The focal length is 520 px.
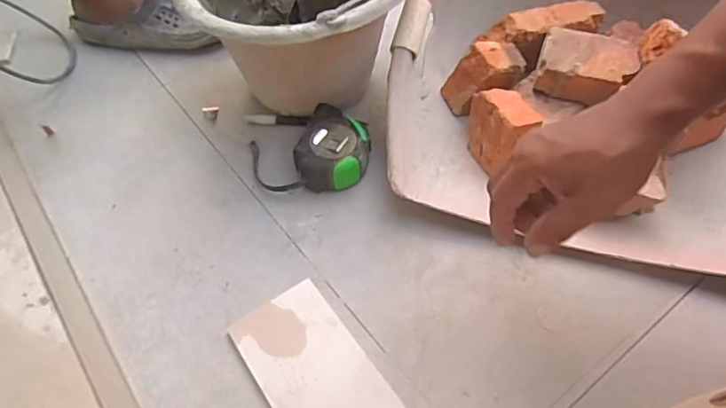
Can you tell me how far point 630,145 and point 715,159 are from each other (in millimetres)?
325

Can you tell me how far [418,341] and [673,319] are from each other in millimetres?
232

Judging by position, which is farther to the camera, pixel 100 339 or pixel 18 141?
pixel 18 141

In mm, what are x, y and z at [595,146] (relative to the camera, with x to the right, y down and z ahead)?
(149, -37, 333)

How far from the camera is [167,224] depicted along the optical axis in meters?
0.549

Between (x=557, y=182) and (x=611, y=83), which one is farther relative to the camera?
(x=611, y=83)

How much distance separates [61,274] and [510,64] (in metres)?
0.512

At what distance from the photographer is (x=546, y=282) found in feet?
1.635

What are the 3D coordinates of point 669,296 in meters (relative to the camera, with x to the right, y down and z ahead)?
(0.284, 0.086, 0.483)

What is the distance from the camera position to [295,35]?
0.489 metres

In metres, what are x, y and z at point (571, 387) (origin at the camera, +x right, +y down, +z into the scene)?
(0.176, 0.155, 0.441)

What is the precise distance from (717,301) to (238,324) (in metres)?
0.436

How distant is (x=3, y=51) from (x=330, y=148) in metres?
0.370

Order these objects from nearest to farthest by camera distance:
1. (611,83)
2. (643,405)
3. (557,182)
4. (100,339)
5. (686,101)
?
1. (686,101)
2. (557,182)
3. (643,405)
4. (100,339)
5. (611,83)

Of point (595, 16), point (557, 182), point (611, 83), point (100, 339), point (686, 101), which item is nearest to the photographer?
point (686, 101)

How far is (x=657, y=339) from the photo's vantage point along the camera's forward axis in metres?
0.462

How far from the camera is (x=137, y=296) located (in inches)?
19.66

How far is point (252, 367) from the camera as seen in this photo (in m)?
0.453

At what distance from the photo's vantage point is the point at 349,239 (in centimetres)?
54.2

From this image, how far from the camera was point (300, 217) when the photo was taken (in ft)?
1.816

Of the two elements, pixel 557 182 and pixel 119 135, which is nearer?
pixel 557 182

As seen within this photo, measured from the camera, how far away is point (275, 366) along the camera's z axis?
449 millimetres

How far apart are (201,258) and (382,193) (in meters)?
0.200
